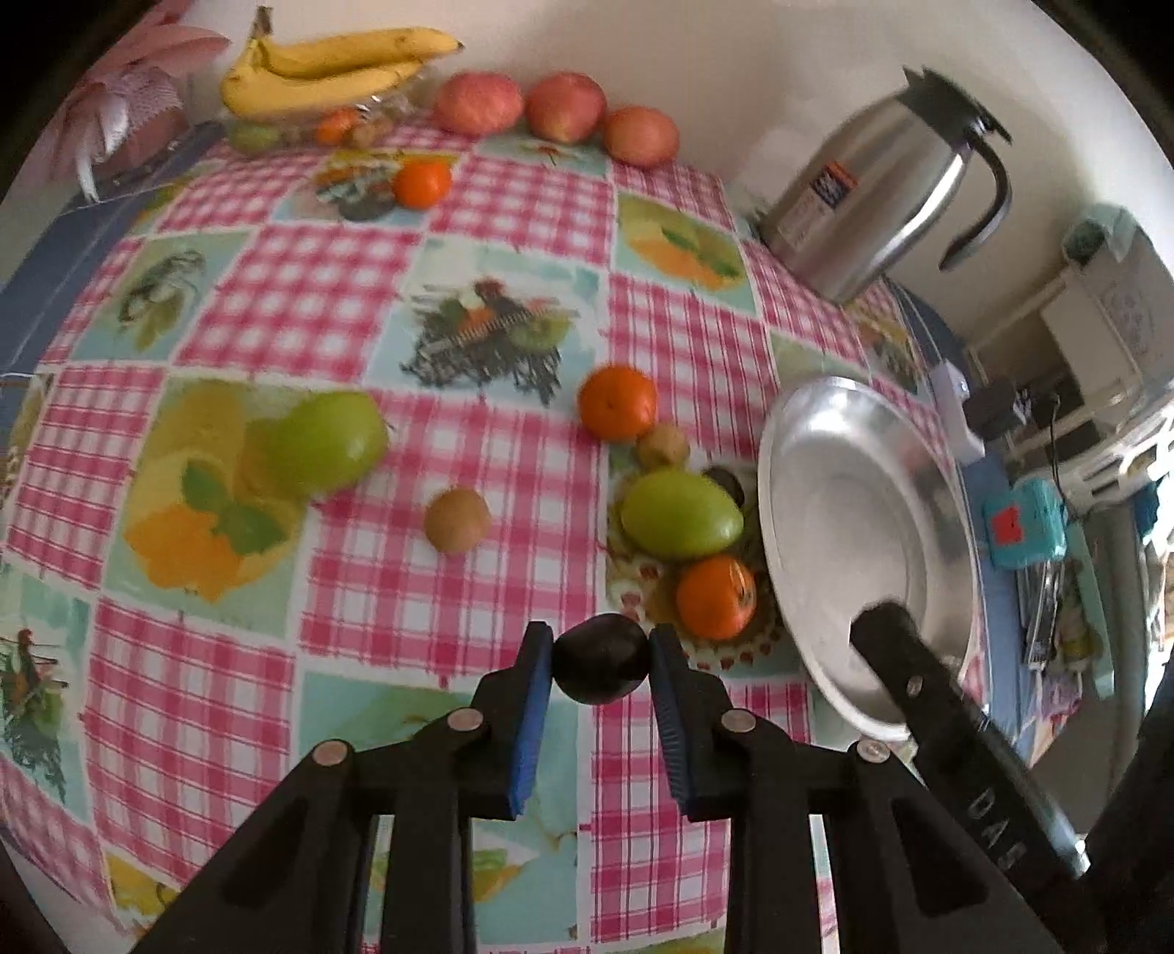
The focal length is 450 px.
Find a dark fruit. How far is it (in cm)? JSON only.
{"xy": [601, 660], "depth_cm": 11.2}
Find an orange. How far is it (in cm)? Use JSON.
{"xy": [617, 395], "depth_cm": 19.3}
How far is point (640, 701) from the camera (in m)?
0.18
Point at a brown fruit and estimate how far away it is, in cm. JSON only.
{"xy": [458, 518], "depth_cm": 16.2}
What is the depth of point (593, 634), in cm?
11.6
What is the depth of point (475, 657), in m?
0.17
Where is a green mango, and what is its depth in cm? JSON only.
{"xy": [674, 514], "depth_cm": 18.2}
